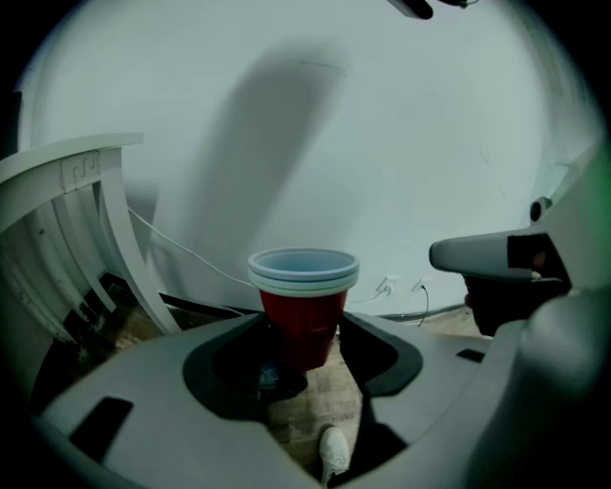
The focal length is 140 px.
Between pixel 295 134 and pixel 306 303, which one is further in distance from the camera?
pixel 295 134

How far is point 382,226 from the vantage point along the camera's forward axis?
1.427 feet

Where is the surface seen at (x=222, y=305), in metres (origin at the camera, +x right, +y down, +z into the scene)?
(-0.370, 0.276, 0.568)

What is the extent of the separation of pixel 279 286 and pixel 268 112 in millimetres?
358

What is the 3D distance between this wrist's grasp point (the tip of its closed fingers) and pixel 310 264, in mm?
38

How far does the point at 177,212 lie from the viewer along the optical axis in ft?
1.09

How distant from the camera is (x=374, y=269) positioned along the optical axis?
0.54m

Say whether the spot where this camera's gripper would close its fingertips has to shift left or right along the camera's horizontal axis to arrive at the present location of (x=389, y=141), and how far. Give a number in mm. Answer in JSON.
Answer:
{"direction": "right", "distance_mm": 207}

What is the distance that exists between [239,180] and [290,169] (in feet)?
0.42

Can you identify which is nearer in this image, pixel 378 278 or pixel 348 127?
pixel 348 127

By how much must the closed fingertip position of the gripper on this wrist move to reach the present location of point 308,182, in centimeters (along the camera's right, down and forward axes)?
(0.0, -20.5, 23.3)

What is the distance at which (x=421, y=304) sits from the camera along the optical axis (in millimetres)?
805

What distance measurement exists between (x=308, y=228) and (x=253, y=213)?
160mm

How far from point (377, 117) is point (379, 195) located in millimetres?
206

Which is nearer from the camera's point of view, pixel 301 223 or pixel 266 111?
pixel 266 111

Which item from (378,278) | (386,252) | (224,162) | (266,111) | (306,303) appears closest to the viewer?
(306,303)

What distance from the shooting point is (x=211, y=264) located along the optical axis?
0.44m

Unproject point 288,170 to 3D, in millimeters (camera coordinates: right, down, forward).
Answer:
(-40, -175, 322)

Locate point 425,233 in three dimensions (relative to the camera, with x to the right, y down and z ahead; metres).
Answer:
(0.470, -0.040, 0.471)

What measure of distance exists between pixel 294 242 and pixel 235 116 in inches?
14.10

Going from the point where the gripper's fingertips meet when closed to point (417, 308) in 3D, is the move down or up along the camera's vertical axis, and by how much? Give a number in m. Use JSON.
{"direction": "down", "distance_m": 0.405}

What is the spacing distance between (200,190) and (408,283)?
35.99 inches

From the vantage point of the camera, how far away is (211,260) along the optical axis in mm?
432

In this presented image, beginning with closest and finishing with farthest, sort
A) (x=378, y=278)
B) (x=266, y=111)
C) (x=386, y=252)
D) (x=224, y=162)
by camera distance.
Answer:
(x=266, y=111)
(x=224, y=162)
(x=386, y=252)
(x=378, y=278)

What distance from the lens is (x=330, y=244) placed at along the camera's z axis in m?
0.45

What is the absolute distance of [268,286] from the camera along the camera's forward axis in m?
0.08

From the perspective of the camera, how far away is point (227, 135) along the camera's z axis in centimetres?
25.8
